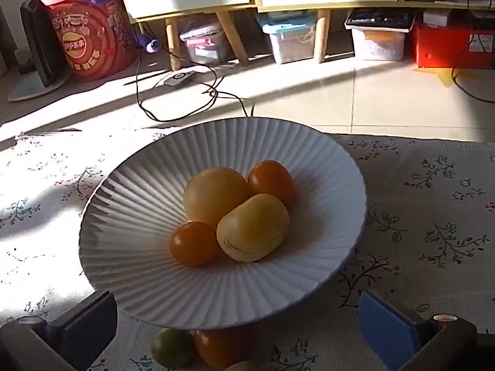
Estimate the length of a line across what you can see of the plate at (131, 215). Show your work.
True size: about 19.9 cm
Opposite edges: (80, 256), (365, 190)
Apparent size = sqrt((365 - 80)^2 + (256 - 190)^2) = 293 px
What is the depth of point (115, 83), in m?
1.339
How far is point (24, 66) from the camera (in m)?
1.654
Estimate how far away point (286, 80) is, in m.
1.150
